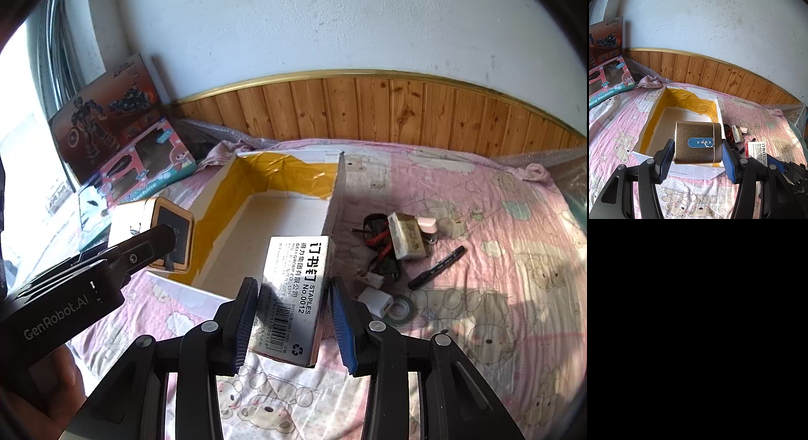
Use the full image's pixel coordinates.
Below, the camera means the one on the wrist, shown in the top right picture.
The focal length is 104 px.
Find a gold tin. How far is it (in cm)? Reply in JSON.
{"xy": [697, 143], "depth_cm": 10.2}
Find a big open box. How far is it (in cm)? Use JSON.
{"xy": [656, 114], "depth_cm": 36.8}
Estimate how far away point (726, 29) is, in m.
0.431
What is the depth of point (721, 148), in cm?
10.6
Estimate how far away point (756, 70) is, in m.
0.568
